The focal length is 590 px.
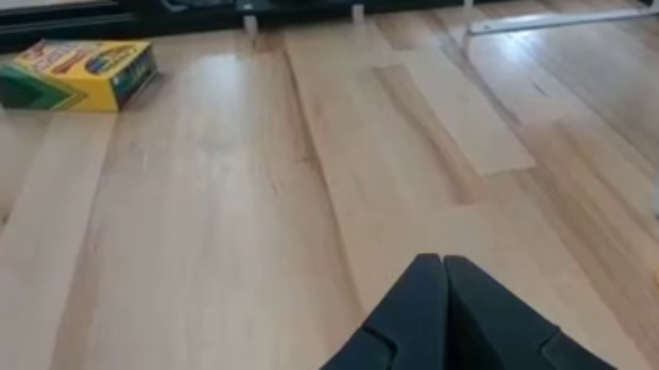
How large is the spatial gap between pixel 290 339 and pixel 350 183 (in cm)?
12.4

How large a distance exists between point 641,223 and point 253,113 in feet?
0.912

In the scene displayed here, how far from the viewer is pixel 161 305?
296 millimetres

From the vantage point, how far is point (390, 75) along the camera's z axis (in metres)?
0.490

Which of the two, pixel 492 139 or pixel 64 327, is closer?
pixel 64 327

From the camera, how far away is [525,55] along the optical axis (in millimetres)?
509

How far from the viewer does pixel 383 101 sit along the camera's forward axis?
1.488 feet

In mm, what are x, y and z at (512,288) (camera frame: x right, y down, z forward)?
(90, 51, 283)

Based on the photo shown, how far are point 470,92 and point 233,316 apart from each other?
268 mm

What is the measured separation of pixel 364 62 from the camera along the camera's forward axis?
514 mm

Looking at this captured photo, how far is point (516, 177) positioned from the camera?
35.7cm

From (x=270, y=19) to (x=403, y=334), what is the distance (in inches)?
21.76

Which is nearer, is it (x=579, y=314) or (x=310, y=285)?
(x=579, y=314)

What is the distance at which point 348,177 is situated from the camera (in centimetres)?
37.1

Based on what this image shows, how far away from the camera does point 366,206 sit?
1.136ft

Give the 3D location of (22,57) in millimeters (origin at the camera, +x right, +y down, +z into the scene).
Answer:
(-241, -101, 492)

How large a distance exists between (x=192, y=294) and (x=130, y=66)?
0.247 metres

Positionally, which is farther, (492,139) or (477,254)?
(492,139)

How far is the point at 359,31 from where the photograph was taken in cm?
57.6

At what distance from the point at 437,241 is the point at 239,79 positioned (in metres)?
0.257

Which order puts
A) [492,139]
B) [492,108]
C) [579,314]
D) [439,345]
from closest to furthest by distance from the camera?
[439,345], [579,314], [492,139], [492,108]

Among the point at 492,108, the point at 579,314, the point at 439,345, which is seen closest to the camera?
the point at 439,345

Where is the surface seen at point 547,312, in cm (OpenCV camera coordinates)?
(10.2, 6.0, 26.7)
